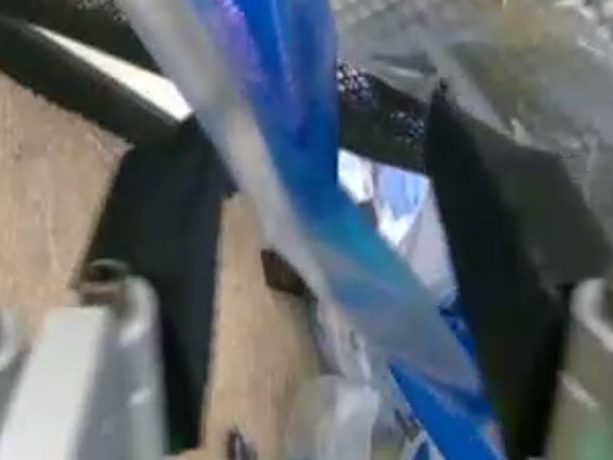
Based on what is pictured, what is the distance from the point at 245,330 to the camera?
780 millimetres

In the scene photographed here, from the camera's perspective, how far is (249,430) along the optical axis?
727 millimetres

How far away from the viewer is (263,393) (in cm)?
77.3

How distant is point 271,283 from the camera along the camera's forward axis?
2.842 ft

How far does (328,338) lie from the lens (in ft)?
2.76

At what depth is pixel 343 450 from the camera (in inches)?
30.14

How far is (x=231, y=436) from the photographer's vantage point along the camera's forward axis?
69.6cm

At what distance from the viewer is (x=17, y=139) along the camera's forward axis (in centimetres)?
56.1
